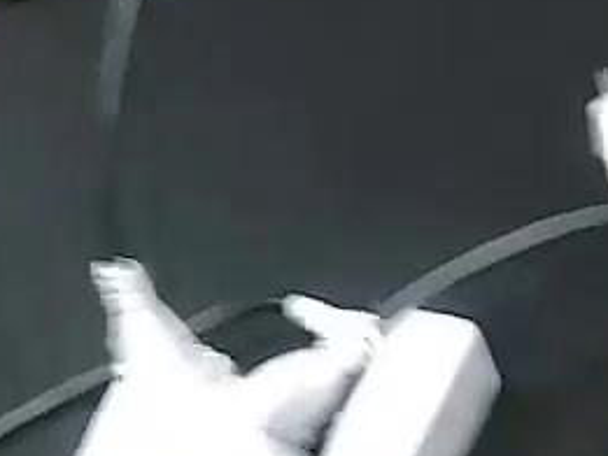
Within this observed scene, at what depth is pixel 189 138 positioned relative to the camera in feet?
1.268

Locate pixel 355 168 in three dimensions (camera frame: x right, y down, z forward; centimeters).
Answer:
(1.7, -1.9, 35.0)

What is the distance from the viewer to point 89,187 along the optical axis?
0.386 m

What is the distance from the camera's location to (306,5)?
1.356ft

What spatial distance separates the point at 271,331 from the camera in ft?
1.040

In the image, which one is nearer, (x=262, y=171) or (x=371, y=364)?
(x=371, y=364)

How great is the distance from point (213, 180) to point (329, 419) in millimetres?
124

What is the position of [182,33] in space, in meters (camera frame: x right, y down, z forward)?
(-0.047, -0.076, 0.427)

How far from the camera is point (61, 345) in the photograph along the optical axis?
34.1cm

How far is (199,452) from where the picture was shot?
269 millimetres

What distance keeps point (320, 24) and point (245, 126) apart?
0.054 meters

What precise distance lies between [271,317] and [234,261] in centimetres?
2.9

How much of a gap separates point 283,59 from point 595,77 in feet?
0.382

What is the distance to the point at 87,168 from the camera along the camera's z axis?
15.50 inches

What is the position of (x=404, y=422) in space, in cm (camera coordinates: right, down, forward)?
(2.4, 4.7, 25.2)

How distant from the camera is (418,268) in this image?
315 millimetres

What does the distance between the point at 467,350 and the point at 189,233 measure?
123 mm

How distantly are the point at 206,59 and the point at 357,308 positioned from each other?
14.3cm

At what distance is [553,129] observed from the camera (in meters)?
0.333
